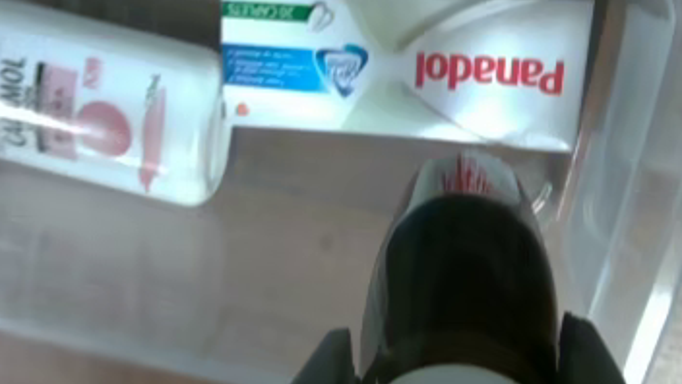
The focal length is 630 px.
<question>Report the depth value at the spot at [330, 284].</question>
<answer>About 0.281 meters</answer>
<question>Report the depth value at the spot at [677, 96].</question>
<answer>About 0.218 meters</answer>
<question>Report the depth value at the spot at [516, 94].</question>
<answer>About 0.196 meters</answer>
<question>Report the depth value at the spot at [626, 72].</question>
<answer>About 0.219 meters</answer>
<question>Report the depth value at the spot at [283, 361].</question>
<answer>About 0.302 meters</answer>
